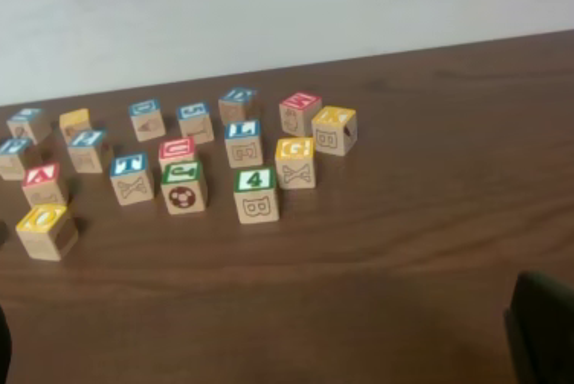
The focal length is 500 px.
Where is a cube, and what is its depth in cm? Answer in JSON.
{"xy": [335, 121], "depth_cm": 42.4}
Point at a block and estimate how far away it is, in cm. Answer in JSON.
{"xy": [257, 204], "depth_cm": 36.9}
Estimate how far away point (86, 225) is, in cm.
40.8
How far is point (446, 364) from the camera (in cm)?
25.7
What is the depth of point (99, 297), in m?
0.34
